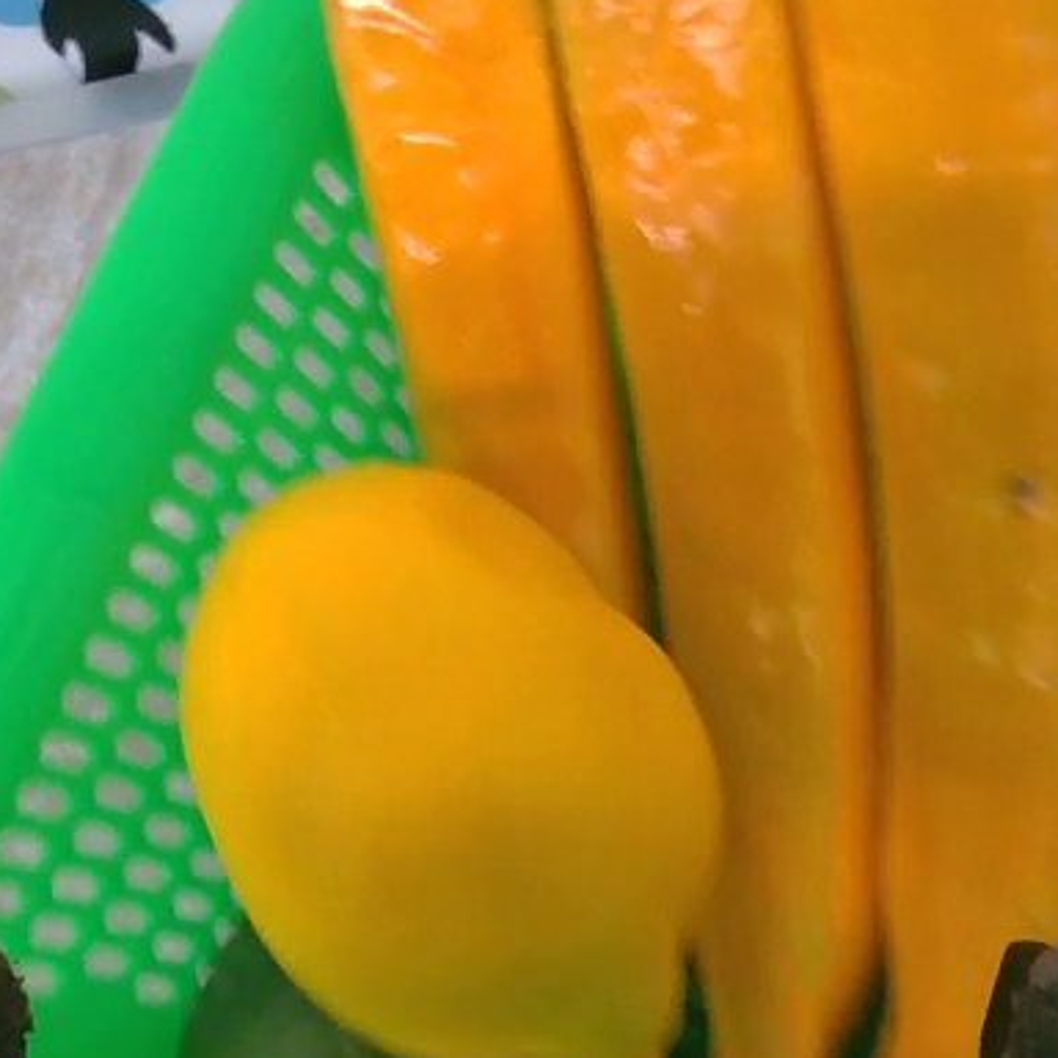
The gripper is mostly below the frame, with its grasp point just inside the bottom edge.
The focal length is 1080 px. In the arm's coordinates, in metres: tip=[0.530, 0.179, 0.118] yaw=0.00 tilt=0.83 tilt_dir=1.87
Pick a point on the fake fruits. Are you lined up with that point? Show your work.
Fake fruits: pixel (444, 778)
Spot straight below the gripper: (579, 1001)
Offset right in the picture ≈ -0.010 m
Offset up in the picture ≈ 0.023 m
Picture right, in the arm's axes = (cos(yaw), sin(yaw)) = (cos(0.00), sin(0.00)) = (1.000, 0.000)
Picture up, in the arm's axes = (-sin(yaw), cos(yaw)) = (0.000, 1.000)
Move = offset right × picture right + offset up × picture up = -0.010 × (1.000, 0.000) + 0.023 × (0.000, 1.000) = (-0.010, 0.023) m
Target = tip + move = (0.530, 0.179) + (-0.010, 0.023) = (0.520, 0.202) m
Distance to move = √((-0.010)² + 0.023²) = 0.025 m
Lined up (within 0.02 m)? 0.025 ≥ 0.02, so no
